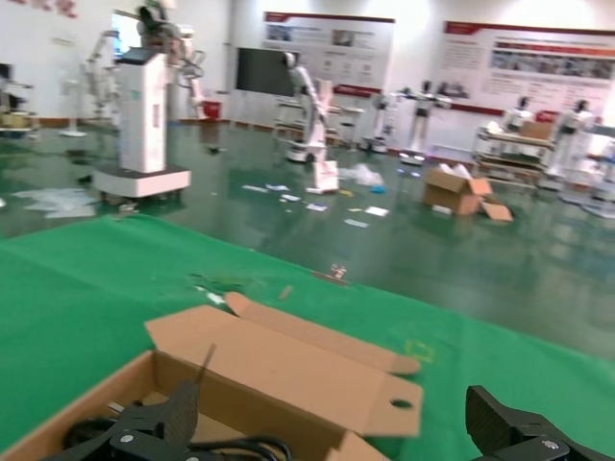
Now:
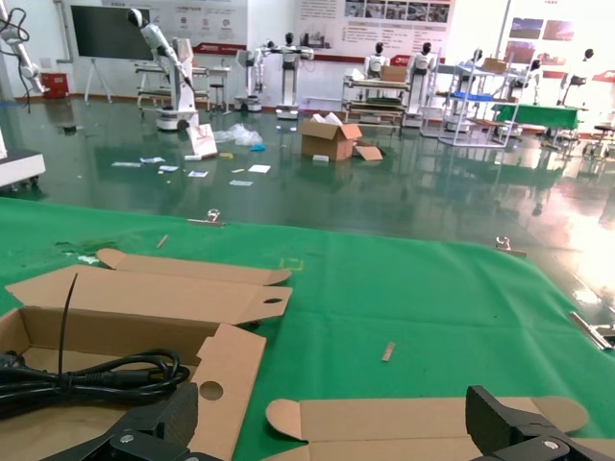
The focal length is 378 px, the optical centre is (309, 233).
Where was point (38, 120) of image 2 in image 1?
[192, 140]
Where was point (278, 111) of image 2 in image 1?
[402, 155]
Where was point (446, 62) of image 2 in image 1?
[603, 123]
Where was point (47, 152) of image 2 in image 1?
[193, 168]
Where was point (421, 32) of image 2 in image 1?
[576, 88]
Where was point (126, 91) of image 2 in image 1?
[266, 122]
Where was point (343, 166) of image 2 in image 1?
[464, 221]
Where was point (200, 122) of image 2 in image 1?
[326, 158]
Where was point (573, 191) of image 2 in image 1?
out of view
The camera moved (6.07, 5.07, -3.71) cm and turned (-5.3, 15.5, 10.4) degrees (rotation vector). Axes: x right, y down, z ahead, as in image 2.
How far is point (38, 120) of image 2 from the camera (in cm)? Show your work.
Match in image 1: (192, 140)
Lens distortion: small
Without the rotation = (192, 140) rotated by (5.3, -15.5, -10.4) degrees = (39, 123)
Disparity in y = 123 - 120 = 3 px, too small to triangulate
Depth by eye ≈ 466.7 cm
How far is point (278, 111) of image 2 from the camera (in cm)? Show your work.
Match in image 1: (402, 155)
Lens distortion: small
Without the rotation = (402, 155) rotated by (5.3, -15.5, -10.4) degrees = (281, 114)
Disparity in x = 281 - 278 = 3 px, too small to triangulate
Depth by eye ≈ 582.5 cm
